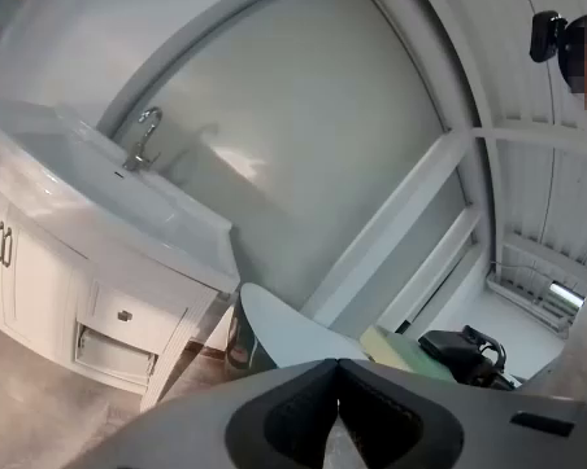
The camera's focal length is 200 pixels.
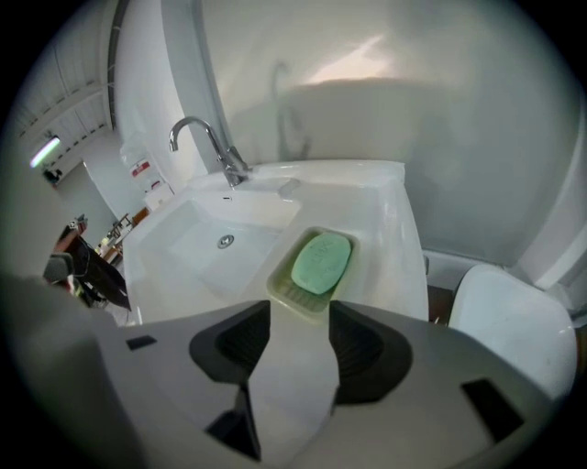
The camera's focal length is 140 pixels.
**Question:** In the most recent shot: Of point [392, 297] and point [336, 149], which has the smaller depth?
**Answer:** point [392, 297]

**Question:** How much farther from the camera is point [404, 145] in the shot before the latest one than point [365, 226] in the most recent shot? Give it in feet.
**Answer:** 3.7 feet

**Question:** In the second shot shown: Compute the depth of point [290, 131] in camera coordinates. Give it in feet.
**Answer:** 1.5 feet

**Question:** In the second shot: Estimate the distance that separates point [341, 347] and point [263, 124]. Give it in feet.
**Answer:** 2.2 feet

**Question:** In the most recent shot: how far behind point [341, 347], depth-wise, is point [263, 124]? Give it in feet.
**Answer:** 1.3 feet

